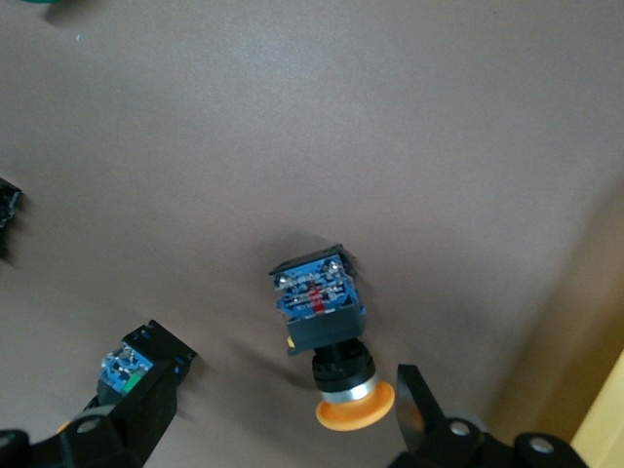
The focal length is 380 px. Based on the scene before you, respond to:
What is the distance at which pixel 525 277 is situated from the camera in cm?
18.1

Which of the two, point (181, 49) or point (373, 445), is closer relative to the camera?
point (181, 49)

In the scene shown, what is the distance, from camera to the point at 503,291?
0.18 meters

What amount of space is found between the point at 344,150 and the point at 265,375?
0.414ft

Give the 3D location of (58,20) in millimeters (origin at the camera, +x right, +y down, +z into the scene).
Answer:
(-128, -107, 187)

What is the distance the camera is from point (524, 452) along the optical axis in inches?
3.67

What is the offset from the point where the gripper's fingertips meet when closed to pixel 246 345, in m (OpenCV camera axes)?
(-0.026, 0.000, 0.039)

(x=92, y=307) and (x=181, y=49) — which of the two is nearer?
(x=181, y=49)

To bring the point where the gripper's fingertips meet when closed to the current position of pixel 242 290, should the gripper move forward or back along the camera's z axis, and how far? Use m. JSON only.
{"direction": "forward", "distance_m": 0.035}

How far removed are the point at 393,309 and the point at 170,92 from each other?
0.16 metres

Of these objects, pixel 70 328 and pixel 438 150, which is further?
pixel 70 328

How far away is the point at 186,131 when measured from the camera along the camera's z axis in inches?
7.44

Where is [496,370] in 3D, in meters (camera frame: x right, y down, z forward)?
(0.092, 0.068, 0.189)

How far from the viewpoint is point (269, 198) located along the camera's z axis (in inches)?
7.47

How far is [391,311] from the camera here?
0.19 metres

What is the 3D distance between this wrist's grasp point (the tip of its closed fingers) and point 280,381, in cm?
4.6

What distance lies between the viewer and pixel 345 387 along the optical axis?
0.547 ft

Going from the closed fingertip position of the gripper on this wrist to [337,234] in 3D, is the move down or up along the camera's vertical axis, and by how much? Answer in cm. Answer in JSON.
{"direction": "up", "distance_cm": 6.0}

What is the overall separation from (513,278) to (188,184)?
168mm

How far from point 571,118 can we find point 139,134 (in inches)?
8.15

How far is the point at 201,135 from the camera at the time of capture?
189mm

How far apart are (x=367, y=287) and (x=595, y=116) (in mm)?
130

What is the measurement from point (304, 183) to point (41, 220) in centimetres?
14.6

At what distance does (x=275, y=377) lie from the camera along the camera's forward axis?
20.4 cm

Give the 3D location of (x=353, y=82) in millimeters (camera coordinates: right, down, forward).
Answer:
(18, -72, 178)
